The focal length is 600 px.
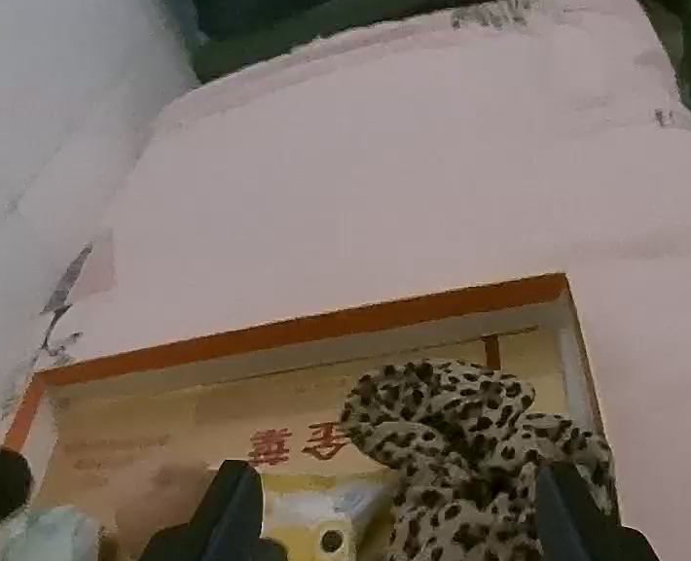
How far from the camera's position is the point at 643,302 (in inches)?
9.80

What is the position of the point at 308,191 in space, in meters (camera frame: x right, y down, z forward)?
(-0.027, -0.063, 0.419)

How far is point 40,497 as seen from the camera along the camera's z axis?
0.932 feet

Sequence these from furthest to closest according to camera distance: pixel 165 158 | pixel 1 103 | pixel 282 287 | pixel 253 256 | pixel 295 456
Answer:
pixel 165 158 → pixel 1 103 → pixel 253 256 → pixel 282 287 → pixel 295 456

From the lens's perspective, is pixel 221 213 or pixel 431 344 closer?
pixel 431 344

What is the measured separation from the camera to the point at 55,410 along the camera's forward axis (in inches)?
12.65

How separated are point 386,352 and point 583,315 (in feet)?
0.300

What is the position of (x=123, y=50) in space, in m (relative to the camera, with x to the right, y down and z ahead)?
(-0.288, -0.295, 0.693)

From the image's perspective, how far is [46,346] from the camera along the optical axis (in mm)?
400

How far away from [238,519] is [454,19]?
559mm

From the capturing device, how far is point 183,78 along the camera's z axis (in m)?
0.846

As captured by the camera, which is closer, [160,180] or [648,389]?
[648,389]

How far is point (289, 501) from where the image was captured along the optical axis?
0.211m

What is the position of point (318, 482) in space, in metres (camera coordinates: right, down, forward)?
(-0.012, 0.081, 0.232)

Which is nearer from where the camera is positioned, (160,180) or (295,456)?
(295,456)

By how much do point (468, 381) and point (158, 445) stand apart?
0.161 m

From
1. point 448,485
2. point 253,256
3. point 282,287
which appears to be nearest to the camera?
point 448,485

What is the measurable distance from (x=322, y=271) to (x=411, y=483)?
173mm

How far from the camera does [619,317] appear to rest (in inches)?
9.77

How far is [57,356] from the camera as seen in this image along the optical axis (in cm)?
38.4

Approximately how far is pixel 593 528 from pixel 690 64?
1040 mm

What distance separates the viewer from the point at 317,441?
0.250m

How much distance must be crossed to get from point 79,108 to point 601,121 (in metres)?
0.516
